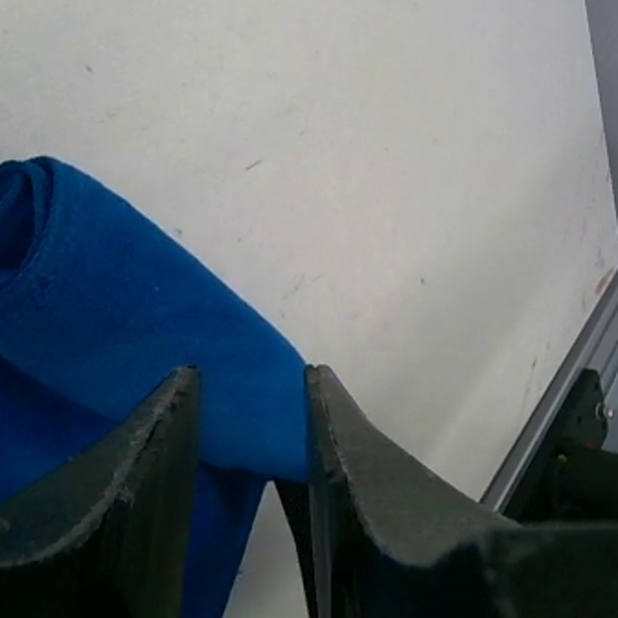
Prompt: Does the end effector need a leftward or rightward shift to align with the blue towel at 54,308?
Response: left

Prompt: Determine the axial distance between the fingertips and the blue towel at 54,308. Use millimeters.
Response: 40 mm

